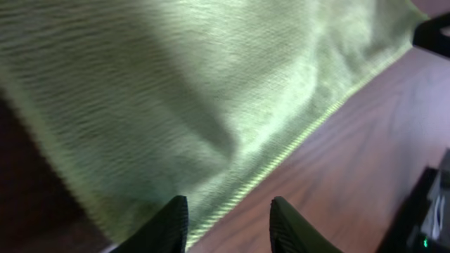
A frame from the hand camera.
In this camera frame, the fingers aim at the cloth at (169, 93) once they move up.
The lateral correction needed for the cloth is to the left.
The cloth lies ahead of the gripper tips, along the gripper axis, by 1.4 cm.
